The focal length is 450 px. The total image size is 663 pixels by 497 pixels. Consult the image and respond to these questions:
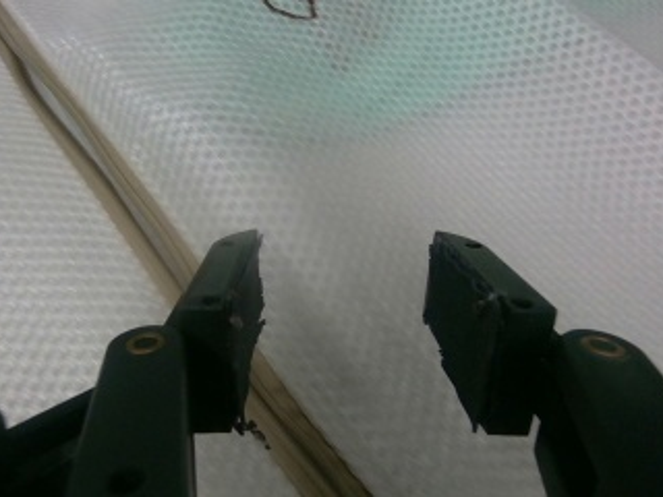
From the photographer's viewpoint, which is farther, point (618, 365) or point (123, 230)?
point (123, 230)

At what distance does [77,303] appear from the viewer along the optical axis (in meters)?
0.131

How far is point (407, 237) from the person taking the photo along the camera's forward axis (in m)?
0.151

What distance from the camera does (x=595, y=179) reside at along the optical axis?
163 mm

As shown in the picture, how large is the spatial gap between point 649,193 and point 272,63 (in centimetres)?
13.9

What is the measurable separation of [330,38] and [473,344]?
132 millimetres

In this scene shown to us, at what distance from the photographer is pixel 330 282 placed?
0.140 metres

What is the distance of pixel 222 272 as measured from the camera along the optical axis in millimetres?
83

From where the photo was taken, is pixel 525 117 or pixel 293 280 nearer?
pixel 293 280

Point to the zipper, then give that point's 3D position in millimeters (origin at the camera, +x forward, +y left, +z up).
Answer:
(98, 187), at (148, 80, 21)

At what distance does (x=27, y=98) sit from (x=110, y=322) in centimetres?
10.1

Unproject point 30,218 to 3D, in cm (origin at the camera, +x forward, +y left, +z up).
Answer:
(14.1, 9.9, 1.0)

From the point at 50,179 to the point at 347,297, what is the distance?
10.9cm

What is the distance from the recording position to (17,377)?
11.7cm

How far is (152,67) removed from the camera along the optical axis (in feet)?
0.528

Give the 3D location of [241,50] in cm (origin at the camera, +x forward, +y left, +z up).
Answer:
(16.5, 3.4, 7.4)

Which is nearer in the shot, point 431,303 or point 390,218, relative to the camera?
point 431,303

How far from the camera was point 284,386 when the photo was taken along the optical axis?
0.415 feet
